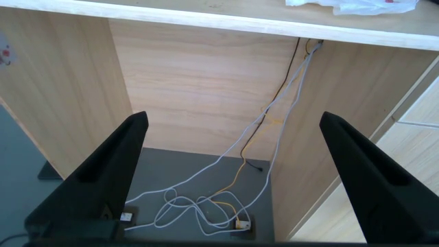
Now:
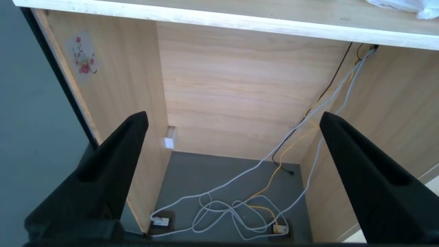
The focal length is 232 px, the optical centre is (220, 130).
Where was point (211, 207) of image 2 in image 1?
[175, 203]
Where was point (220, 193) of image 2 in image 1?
[184, 188]
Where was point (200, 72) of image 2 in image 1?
[158, 68]
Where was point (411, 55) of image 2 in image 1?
[343, 48]
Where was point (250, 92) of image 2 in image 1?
[209, 88]
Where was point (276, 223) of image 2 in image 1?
[237, 218]
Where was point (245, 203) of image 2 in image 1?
[210, 199]
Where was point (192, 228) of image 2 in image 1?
[154, 223]
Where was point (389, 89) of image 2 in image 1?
[328, 82]
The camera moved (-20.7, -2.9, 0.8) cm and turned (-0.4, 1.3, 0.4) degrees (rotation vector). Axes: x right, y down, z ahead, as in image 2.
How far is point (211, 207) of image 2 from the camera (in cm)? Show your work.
Same point in image 1: (175, 203)
Lens distortion: small
With the camera's turn undone = (175, 203) rotated by (0.4, -1.3, -0.4) degrees = (170, 202)
Disparity in x = 170 − 211 = -41 px
Pixels from centre = 170 − 220 = -50 px
Depth = (focal length × move right − pixels from centre × move ahead) / disparity = (232 × (-20.7) − (-50) × 0.8) / (-41) = (-4802.4 − (-40)) / (-41) = -4762.4 / (-41) = 116.2 cm
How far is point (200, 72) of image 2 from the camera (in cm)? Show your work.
Same point in image 1: (158, 68)
Lens distortion: small
With the camera's turn undone = (158, 68) rotated by (0.4, -1.3, -0.4) degrees = (152, 66)
Disparity in x = 152 − 200 = -48 px
Pixels from centre = 152 − 220 = -68 px
Depth = (focal length × move right − pixels from centre × move ahead) / disparity = (232 × (-20.7) − (-68) × 0.8) / (-48) = (-4802.4 − (-54.4)) / (-48) = -4748 / (-48) = 98.9 cm
